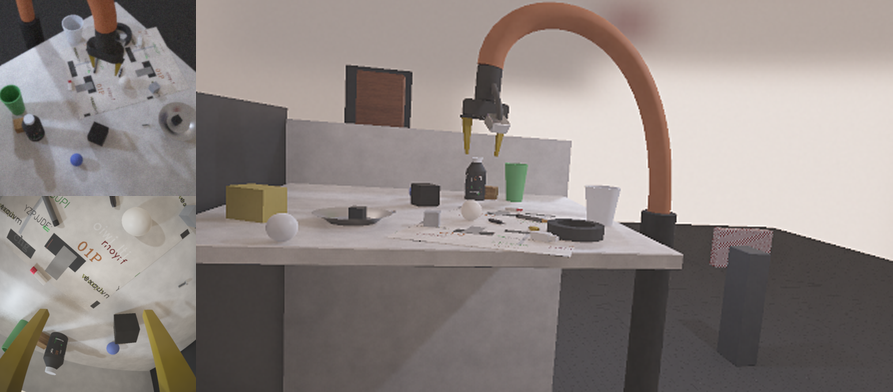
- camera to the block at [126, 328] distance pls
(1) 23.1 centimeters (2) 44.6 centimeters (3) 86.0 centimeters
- 1
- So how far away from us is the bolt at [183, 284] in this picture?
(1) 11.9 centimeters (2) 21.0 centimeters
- 2
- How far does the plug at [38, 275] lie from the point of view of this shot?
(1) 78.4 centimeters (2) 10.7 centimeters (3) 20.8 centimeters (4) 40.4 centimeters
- 3
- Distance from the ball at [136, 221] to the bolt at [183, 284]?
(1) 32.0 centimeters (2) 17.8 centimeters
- 2
